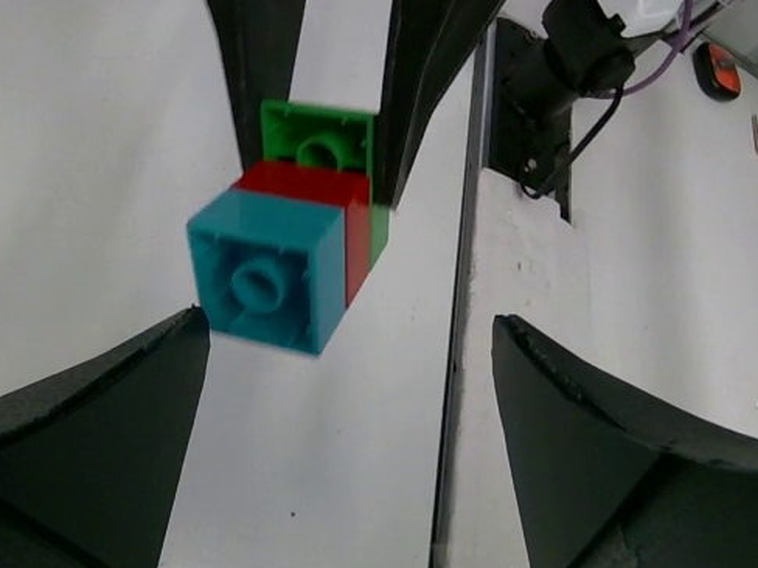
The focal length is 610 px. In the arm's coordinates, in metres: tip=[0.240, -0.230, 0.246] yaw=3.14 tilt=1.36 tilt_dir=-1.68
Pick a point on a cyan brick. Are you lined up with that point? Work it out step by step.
Cyan brick: at (266, 280)
Going straight down, the gripper lands at: (348, 324)
Gap right in the picture: about -0.022 m
Gap up in the picture: about 0.006 m
Picture right, in the arm's axes = (cos(yaw), sin(yaw)) = (cos(3.14), sin(3.14)) = (-1.000, 0.002)
Picture up, in the arm's axes = (-sin(yaw), cos(yaw)) = (-0.002, -1.000)
Move = gap right * picture right + gap up * picture up = -0.022 * (-1.000, 0.002) + 0.006 * (-0.002, -1.000) = (0.022, -0.006) m
Target = tip + move = (0.240, -0.230) + (0.022, -0.006) = (0.262, -0.236) m
Distance to move = sqrt(0.022^2 + (-0.006)^2) = 0.023 m
Lined up (within 0.02 m)? 0.023 >= 0.02, so no
